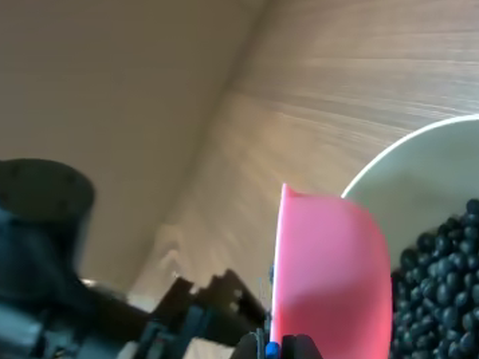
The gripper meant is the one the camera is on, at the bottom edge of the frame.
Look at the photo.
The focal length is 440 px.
(1) Measure the sideways offset of the pink scoop at pixel (332, 298) from the jaws. Report lengths in inches. Return JSON. Count right as positive.
Solution: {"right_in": 0.6}
(2) How far must I push the gripper forward so the fingertips line up with the pink scoop at pixel (332, 298) in inches? Return JSON.
Solution: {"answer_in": 0.9}
